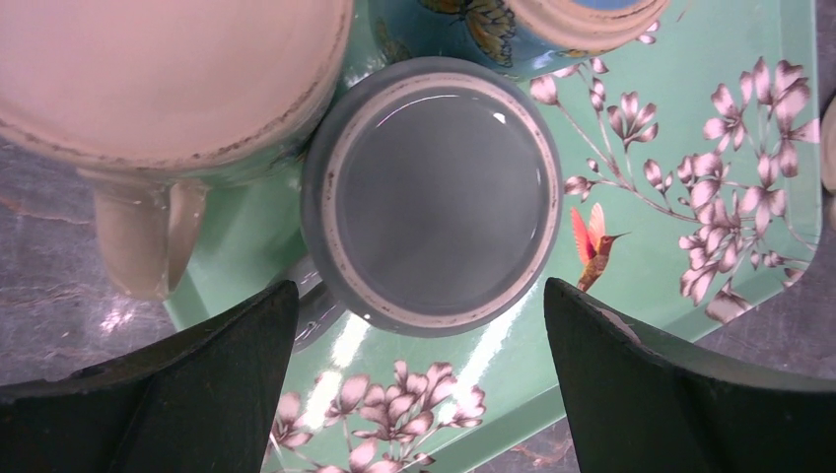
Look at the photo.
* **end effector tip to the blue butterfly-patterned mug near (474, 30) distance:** 9.0cm
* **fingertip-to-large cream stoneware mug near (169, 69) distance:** 9.9cm
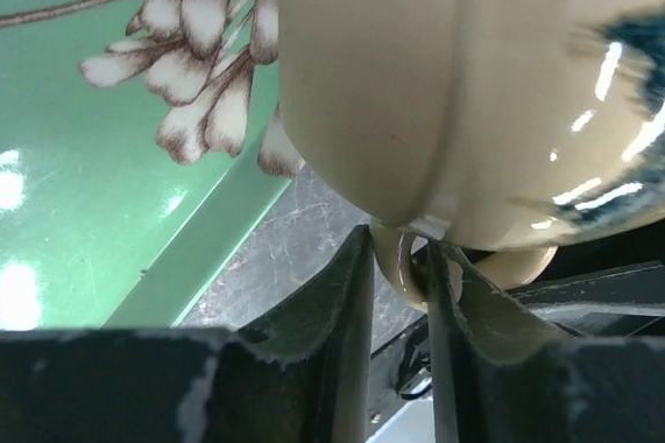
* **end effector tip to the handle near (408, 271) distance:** 2.1cm
